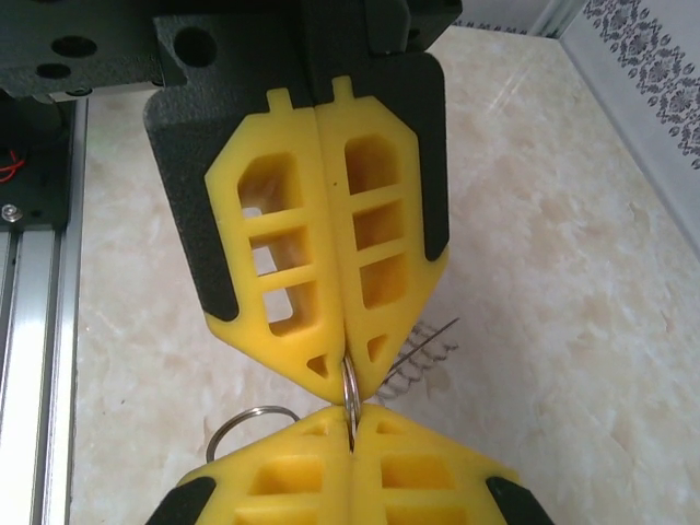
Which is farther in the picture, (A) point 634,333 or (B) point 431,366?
(A) point 634,333

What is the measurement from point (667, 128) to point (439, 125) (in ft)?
2.36

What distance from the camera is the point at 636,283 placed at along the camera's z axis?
50.2cm

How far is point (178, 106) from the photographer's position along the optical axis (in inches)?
2.55

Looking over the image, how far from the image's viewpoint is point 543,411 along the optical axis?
390 millimetres

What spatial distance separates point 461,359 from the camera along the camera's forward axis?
1.290 ft

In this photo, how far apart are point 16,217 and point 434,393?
1.210ft

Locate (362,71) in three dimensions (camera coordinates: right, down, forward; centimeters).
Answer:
(0.2, -3.3, 7.3)

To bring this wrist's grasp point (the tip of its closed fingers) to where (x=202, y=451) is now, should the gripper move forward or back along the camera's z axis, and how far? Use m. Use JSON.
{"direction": "forward", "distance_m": 0.209}

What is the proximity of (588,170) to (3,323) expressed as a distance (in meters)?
0.66

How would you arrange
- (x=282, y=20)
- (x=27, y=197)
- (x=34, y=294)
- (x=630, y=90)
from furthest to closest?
(x=630, y=90) > (x=27, y=197) > (x=34, y=294) > (x=282, y=20)

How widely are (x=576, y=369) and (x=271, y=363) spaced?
424mm

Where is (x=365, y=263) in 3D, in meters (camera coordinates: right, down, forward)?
(0.003, -0.001, 0.084)

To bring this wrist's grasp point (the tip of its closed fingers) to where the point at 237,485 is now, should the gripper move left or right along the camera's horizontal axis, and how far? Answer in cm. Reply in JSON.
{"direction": "left", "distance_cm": 1.7}

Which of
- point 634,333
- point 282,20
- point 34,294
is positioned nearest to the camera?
point 282,20

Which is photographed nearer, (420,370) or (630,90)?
(420,370)

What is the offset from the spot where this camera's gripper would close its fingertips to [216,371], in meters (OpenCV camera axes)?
(-0.104, 0.045, 0.237)

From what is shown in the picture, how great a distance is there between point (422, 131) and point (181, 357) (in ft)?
0.99

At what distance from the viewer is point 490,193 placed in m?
0.51

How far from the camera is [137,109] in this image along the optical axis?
42.4cm

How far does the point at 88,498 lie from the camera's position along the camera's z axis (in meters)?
0.27

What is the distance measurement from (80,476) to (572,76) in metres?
0.81

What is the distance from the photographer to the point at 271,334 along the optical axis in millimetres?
81

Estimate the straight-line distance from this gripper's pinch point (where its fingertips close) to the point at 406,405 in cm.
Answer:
28.1

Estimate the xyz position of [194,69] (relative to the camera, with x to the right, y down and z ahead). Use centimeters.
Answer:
(-2.4, -3.0, 6.5)

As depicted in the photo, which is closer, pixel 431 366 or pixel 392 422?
pixel 392 422

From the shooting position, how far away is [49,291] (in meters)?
0.33
